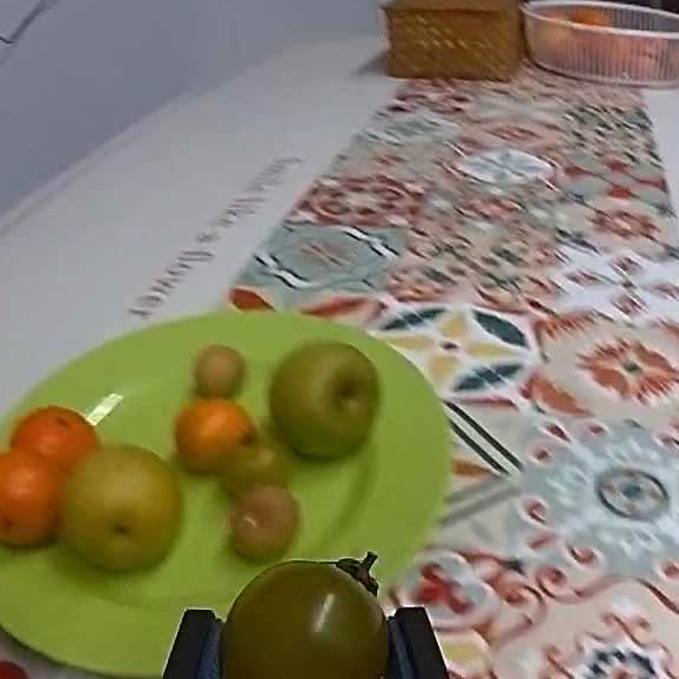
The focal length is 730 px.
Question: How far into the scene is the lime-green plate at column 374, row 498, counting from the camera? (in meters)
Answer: 0.294 m, roughly.

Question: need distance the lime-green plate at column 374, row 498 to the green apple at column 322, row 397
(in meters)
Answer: Roughly 0.047 m.

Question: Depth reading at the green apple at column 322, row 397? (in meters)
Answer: Approximately 0.301 m.

